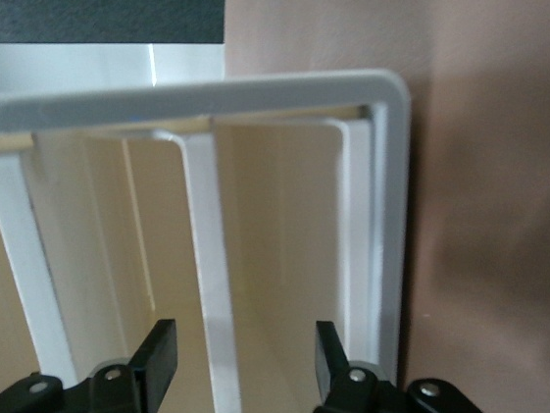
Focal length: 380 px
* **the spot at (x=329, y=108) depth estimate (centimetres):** 15.2
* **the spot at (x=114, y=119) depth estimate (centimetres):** 12.3
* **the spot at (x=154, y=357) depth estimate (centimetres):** 13.0
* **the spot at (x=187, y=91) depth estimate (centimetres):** 12.7
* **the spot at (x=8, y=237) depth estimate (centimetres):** 13.0
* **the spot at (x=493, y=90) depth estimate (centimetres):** 12.7
